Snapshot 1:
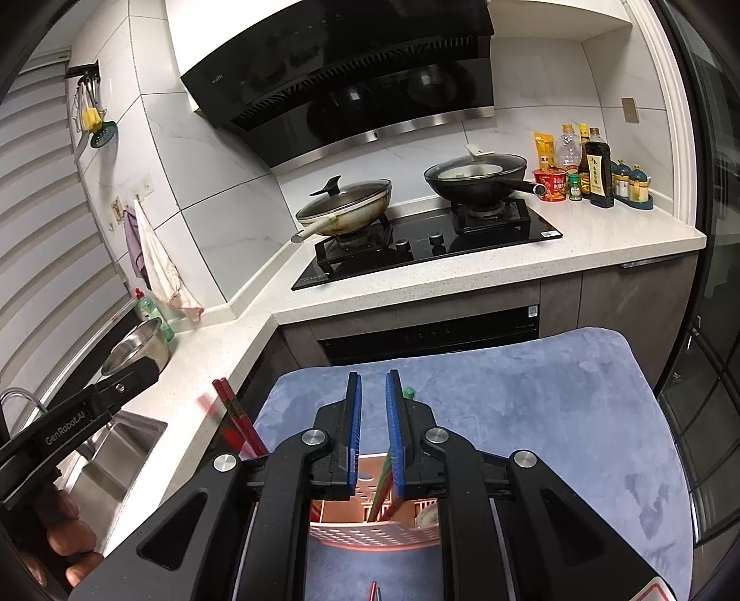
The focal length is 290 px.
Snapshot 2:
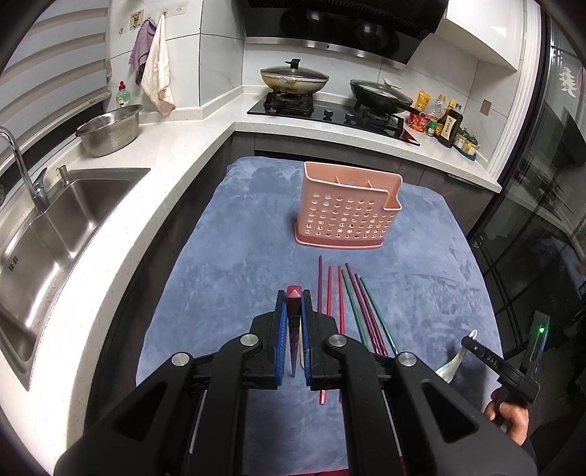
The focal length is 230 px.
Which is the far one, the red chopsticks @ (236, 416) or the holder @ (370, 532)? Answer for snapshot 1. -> the red chopsticks
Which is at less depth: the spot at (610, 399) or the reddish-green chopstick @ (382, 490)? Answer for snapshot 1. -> the reddish-green chopstick @ (382, 490)
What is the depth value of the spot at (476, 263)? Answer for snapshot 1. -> roughly 62.5 cm
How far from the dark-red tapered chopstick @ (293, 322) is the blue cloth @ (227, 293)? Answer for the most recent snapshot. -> roughly 26.1 cm
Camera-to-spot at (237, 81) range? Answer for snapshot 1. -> roughly 57.1 cm
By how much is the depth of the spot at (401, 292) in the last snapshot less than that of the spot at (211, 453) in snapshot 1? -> 6.7 cm
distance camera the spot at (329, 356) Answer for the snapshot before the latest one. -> roughly 81.9 cm
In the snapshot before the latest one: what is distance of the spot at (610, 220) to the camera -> roughly 59.6 cm
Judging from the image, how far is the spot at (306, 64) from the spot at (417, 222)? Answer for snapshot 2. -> roughly 108.9 cm
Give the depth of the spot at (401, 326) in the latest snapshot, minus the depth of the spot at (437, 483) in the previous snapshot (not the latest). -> 27.5 cm
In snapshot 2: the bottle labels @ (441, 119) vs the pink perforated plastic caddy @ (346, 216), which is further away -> the bottle labels
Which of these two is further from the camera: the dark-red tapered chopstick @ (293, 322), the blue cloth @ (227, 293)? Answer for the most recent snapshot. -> the blue cloth
